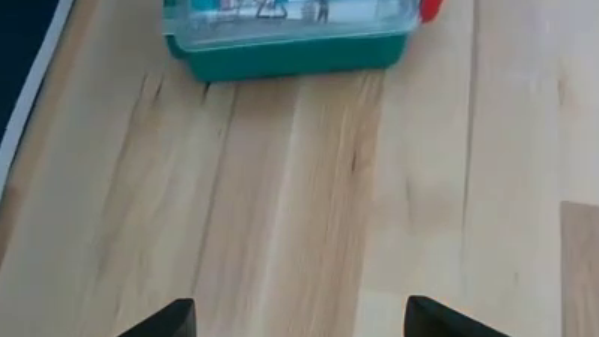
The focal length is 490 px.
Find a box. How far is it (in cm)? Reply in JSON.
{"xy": [295, 14], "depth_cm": 22.7}
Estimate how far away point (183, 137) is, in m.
0.26
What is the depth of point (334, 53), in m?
0.24
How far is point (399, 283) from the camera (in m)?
0.22
